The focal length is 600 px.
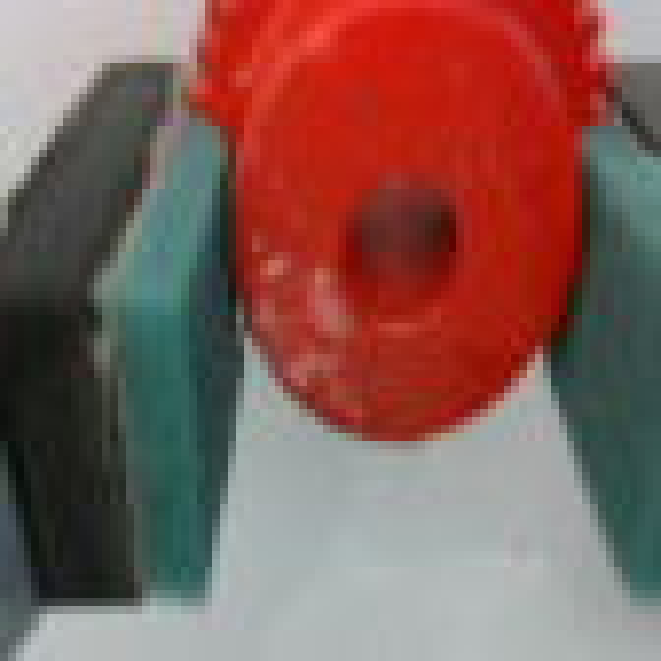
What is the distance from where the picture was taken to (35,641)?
0.315 m

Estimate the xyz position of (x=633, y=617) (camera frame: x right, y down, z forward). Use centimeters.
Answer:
(19.5, 18.7, 34.4)

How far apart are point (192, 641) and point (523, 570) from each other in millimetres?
198

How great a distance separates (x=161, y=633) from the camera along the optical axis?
31.8cm

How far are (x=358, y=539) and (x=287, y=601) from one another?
5.8 cm

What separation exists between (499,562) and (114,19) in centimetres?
33.7

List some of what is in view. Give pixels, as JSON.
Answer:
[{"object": "red gear", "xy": [389, 240]}]

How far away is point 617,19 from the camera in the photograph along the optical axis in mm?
260

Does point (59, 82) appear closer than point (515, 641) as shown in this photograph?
Yes

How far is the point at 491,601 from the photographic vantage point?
32.7cm

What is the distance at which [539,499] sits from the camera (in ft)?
1.022

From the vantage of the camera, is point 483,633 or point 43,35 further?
point 483,633

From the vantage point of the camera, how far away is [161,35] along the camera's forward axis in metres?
0.229

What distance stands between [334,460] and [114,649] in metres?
0.183

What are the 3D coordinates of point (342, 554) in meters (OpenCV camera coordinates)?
(0.004, 0.120, 0.309)

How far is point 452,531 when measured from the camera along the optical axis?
0.311 metres

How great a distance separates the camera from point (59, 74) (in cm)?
23.4
